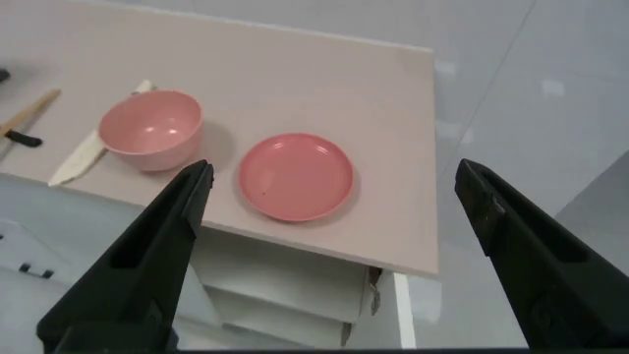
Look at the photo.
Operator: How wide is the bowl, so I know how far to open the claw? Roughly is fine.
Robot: 148 mm.
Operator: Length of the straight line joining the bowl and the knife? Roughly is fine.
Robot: 118 mm.
